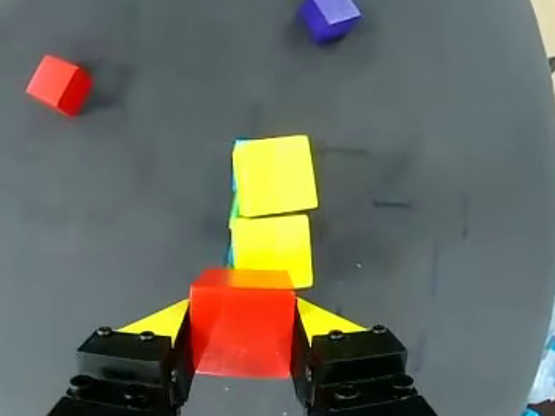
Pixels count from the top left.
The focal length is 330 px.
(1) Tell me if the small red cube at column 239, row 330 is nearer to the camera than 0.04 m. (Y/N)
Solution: N
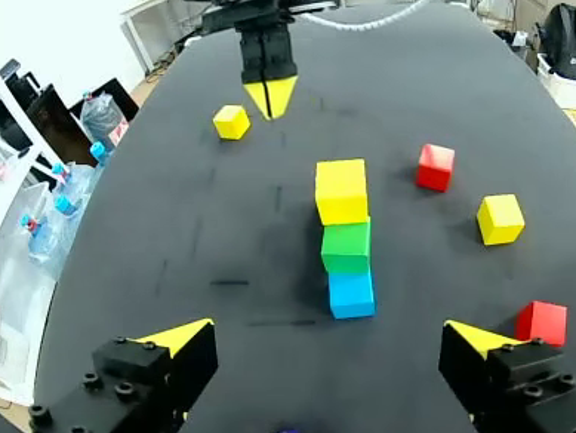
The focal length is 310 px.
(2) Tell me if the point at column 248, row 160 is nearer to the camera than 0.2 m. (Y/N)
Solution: N
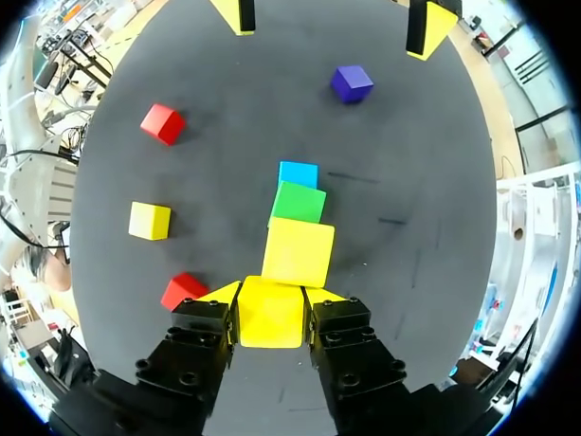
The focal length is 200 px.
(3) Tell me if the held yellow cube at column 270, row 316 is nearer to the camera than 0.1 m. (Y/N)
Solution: Y
